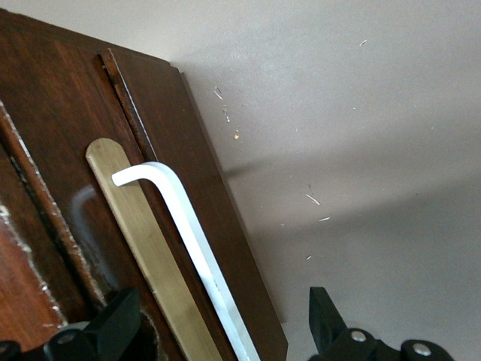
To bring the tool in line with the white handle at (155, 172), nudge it left.
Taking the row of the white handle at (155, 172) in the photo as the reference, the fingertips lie below it.
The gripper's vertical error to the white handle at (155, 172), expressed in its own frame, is 69 mm up.
